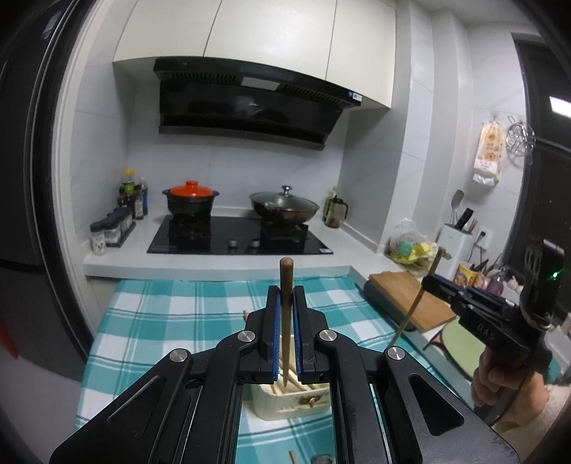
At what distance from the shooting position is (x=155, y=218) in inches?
38.36

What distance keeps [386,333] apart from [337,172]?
3.350ft

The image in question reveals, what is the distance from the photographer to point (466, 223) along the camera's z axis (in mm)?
756

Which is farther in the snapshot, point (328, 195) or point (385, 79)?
point (328, 195)

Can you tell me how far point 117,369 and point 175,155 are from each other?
39.78 inches

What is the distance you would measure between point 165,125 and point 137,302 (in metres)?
0.792

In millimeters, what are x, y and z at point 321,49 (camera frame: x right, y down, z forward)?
(158, -776, 662)

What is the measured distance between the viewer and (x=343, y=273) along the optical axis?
86.2 cm

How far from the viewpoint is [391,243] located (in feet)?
3.145

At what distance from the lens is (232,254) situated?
78.6 cm

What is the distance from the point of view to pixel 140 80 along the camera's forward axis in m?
0.722

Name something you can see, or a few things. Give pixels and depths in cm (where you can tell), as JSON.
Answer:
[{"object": "dark brown chopstick", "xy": [286, 286]}, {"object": "cream utensil holder", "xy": [289, 402], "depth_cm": 27.7}, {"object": "teal checked cloth", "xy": [161, 321], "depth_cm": 48.4}, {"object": "white knife block", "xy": [457, 239], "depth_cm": 74.8}]

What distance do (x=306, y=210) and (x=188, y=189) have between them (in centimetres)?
50.0

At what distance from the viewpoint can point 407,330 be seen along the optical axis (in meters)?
0.539

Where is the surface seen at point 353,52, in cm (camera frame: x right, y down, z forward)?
(31.2, -82.6, 69.4)

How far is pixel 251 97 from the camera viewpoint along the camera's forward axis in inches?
32.95

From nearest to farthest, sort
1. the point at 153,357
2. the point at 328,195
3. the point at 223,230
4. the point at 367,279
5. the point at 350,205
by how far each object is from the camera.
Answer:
the point at 153,357 < the point at 367,279 < the point at 223,230 < the point at 350,205 < the point at 328,195

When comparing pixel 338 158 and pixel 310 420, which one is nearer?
pixel 310 420
